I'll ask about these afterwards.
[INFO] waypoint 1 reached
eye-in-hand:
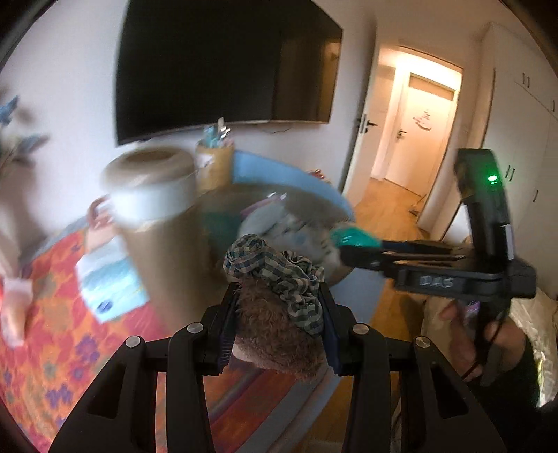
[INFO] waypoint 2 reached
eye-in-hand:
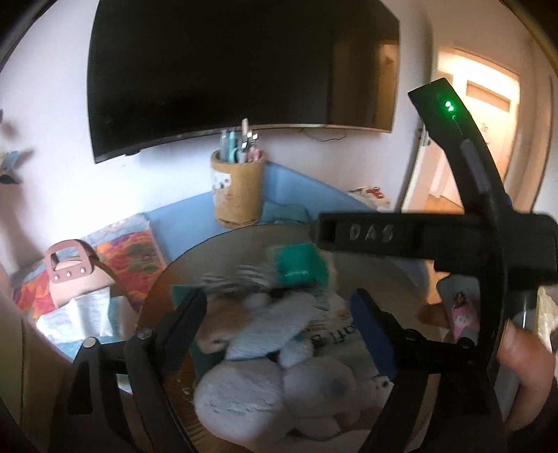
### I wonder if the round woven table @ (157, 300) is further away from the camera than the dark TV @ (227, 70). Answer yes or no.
No

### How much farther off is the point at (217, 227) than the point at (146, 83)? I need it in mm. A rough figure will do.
Approx. 174 mm

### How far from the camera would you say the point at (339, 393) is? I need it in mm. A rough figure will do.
Approx. 104 mm

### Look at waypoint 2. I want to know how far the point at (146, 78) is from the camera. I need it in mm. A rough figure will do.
Approx. 202 mm

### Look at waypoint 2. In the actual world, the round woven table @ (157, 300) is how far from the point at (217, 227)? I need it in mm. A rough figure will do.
Approx. 230 mm

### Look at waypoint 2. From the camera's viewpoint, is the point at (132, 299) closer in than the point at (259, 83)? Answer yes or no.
Yes

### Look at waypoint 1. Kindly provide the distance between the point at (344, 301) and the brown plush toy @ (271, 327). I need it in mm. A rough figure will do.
Approx. 234 mm

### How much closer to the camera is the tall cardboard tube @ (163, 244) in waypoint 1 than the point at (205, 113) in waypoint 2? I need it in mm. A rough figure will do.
174 mm

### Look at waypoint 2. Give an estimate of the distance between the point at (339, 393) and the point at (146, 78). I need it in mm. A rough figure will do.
Approx. 404 mm

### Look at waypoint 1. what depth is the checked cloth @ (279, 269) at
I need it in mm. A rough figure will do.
Approx. 106 mm

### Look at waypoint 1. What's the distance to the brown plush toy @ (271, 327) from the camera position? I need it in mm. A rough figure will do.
Approx. 90 mm

